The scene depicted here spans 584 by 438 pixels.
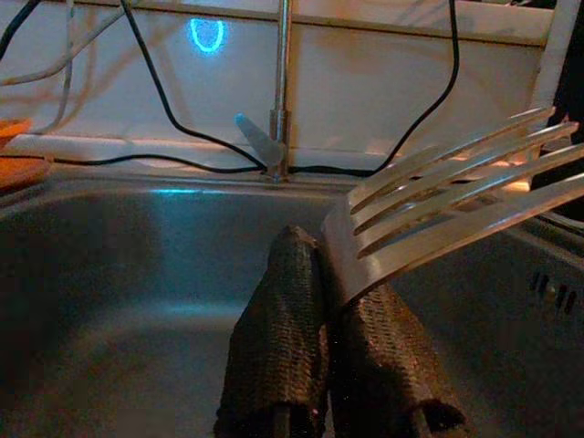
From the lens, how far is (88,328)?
14.99 inches

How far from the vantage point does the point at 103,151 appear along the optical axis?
47.6cm

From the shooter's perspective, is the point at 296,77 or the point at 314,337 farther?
the point at 296,77

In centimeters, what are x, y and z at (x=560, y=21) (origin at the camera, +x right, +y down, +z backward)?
(29.4, -20.9, -39.2)

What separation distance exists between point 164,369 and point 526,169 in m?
0.38

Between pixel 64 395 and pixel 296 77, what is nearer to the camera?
pixel 64 395

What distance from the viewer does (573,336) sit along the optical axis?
0.27 m

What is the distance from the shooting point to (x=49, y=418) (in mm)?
306

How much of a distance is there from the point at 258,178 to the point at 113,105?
21.1 centimetres

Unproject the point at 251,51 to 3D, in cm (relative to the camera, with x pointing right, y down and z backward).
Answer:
(-5.0, -20.5, -45.8)

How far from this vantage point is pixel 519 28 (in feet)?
1.49

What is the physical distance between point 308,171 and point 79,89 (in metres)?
0.31

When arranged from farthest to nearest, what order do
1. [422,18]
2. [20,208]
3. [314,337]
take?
1. [422,18]
2. [20,208]
3. [314,337]

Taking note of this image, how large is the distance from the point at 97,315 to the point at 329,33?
1.415 feet

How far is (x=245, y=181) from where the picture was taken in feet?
1.47

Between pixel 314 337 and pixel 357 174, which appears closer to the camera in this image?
pixel 314 337

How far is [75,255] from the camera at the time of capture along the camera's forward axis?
36.4 cm

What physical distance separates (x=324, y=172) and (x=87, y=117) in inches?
12.60

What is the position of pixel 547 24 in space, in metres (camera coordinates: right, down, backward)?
(0.322, -0.237, -0.452)

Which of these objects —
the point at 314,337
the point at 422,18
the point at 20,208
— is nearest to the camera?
the point at 314,337

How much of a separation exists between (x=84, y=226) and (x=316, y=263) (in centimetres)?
36.3

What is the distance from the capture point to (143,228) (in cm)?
41.1

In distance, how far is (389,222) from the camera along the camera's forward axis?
0.252ft
